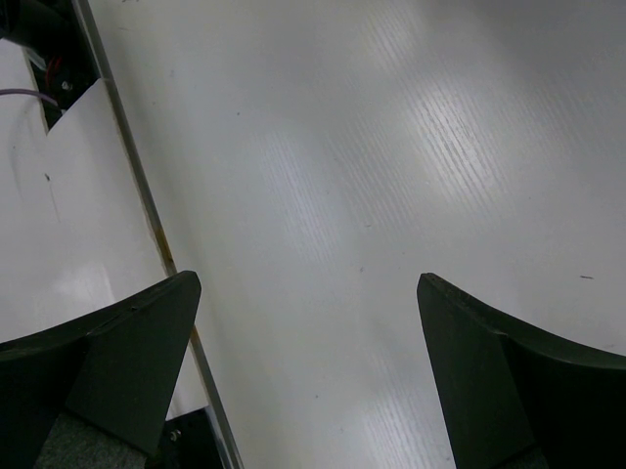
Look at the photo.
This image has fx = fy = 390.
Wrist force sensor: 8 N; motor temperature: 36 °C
[request] What's the depth to the white table at pixel [390, 147] in centimeters? Round it. Format: JSON
[reply] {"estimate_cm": 32}
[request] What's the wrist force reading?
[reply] The wrist force sensor reads 8 N.
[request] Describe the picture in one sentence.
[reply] Two dark gripper fingers are over a mostly bare white surface with a narrow strip along its edge and another white surface to the left.
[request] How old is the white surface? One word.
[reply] Unknown
[request] What's the distance from my viewpoint to the point at [409, 83] in centimeters? Round it. Format: JSON
[reply] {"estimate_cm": 31}
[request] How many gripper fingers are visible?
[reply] Two fingers
